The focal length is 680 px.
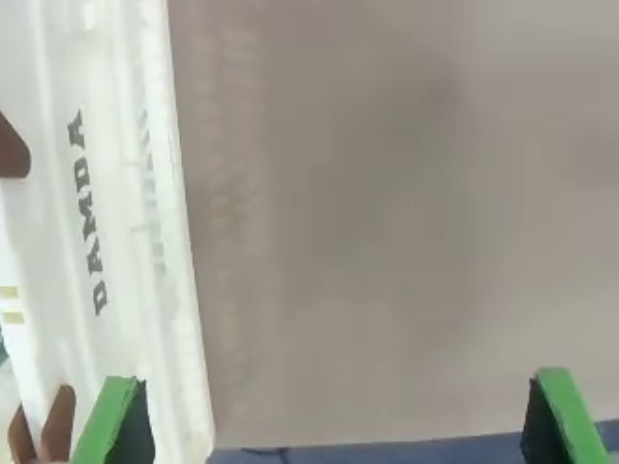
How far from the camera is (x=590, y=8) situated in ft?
1.055

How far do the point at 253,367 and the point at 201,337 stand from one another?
3.6 cm

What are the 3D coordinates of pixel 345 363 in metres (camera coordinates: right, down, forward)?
(0.021, 0.077, 0.391)

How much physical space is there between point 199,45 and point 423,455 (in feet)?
4.267

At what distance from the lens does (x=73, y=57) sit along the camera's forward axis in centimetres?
21.3

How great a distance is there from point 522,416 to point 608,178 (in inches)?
6.16

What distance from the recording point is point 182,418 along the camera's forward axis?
34.1cm

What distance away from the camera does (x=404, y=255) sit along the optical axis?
1.210 feet

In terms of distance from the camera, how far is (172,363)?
32.8 cm

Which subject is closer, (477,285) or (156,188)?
(156,188)

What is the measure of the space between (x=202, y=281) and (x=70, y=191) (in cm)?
17.8

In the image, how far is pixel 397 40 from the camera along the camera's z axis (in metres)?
0.332

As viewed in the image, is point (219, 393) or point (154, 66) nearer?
point (154, 66)

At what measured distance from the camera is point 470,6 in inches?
12.78

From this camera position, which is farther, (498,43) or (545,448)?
(498,43)

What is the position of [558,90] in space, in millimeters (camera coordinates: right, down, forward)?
(131, -74, 337)

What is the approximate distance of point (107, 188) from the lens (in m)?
0.249

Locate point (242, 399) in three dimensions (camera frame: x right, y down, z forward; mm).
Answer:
(-40, 101, 401)

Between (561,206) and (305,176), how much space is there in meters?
0.142

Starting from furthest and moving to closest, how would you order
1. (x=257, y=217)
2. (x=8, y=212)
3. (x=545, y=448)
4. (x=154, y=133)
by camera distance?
(x=257, y=217)
(x=154, y=133)
(x=8, y=212)
(x=545, y=448)

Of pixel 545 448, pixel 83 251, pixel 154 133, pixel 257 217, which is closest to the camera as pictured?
pixel 545 448

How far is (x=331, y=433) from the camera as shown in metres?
0.408

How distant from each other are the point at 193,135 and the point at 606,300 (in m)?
0.255
